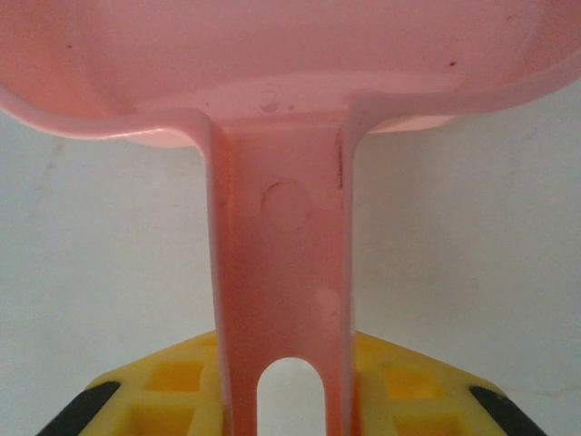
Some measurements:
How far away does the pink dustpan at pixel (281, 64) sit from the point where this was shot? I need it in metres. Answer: Roughly 0.099 metres
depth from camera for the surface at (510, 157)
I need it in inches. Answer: Roughly 3.7 inches
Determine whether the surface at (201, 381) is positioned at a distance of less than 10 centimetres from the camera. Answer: Yes
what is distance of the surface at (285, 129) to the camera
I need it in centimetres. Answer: Roughly 6.7 centimetres
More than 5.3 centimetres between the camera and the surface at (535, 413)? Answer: Yes
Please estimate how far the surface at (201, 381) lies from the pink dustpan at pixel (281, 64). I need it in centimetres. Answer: Roughly 8.2 centimetres
